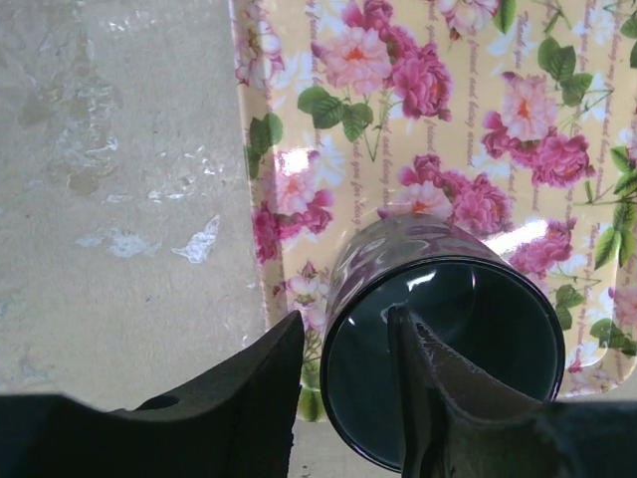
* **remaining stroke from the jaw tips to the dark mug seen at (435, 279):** 52 mm
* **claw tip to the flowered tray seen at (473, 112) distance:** 129 mm
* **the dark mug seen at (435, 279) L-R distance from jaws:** 38 mm to the right
